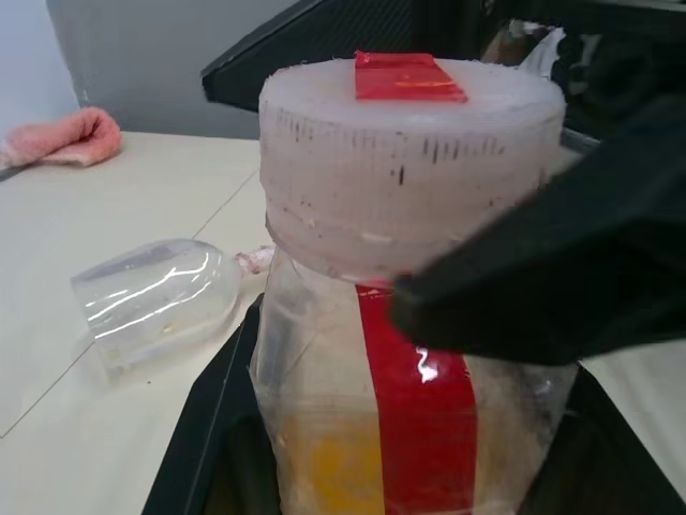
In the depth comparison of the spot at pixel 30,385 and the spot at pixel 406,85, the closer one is the spot at pixel 406,85.
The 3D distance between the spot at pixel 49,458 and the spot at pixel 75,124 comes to 50cm.
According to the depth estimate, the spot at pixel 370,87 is 6cm from the camera.
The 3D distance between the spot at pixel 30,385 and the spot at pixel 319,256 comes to 28cm.
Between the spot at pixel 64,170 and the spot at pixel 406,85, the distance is 62cm.
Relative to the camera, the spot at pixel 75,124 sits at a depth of 56cm.
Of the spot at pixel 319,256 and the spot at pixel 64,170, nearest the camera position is the spot at pixel 319,256.
